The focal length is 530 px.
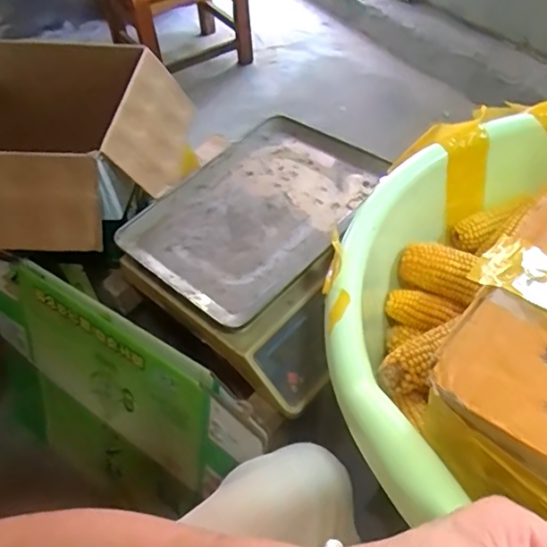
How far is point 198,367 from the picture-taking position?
2.101ft

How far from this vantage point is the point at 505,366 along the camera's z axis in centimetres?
35.9

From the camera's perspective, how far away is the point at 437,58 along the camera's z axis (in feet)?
5.58

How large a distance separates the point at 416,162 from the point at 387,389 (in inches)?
9.96

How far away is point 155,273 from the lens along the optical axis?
639 millimetres

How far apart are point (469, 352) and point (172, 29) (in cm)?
177.1

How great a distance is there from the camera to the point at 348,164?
728 mm

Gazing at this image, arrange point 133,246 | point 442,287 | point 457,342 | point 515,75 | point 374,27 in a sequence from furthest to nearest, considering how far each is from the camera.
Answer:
point 374,27 > point 515,75 > point 133,246 > point 442,287 > point 457,342

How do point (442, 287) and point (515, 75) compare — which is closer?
point (442, 287)

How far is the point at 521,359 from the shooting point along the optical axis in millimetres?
361

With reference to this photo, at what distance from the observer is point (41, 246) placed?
0.71m

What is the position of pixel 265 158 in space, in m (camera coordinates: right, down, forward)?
(-0.012, -0.164, 0.755)

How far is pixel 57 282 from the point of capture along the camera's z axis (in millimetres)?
764

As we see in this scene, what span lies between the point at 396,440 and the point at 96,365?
1.724 ft

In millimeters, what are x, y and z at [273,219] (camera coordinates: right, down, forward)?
(1, -70, 685)

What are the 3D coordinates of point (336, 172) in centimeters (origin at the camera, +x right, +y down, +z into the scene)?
(8.6, -13.8, 72.4)

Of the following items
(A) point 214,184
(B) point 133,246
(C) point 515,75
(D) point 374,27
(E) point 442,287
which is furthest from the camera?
(D) point 374,27

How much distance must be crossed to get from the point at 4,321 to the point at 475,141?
1132mm

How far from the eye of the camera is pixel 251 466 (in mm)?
546

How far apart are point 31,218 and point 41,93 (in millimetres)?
328

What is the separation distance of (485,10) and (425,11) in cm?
20.7

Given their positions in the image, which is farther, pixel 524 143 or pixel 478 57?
pixel 478 57

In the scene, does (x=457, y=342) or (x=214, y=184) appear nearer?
(x=457, y=342)
